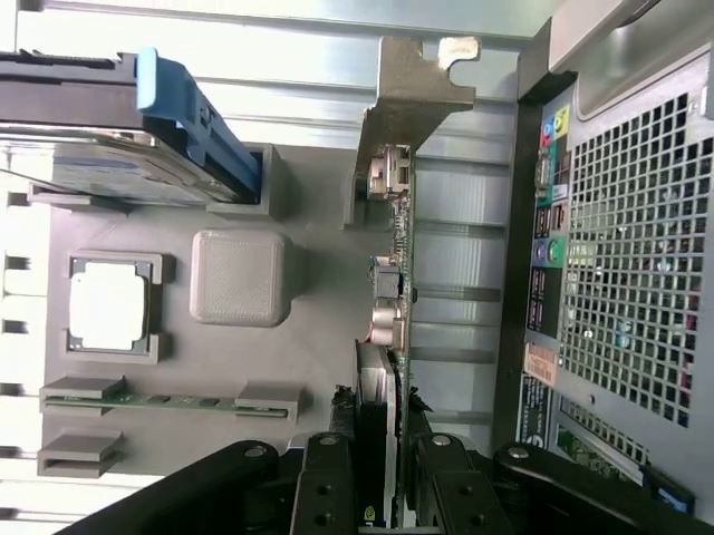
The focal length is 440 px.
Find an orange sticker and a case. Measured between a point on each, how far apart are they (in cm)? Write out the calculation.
Orange sticker: pixel (540, 363), depth ≈ 24.2 cm
Case: pixel (625, 223), depth ≈ 17.7 cm
Offset in the image plane ≈ 7.1 cm
Depth offset = 24.2 - 17.7 = 6.5 cm
Straight-line distance = sqrt(offset in the image plane^2 + depth offset^2) = sqrt(7.1^2 + 6.5^2) = 9.6 cm
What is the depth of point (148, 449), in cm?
27.2
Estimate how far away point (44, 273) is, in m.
0.27
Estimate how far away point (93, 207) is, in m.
0.24
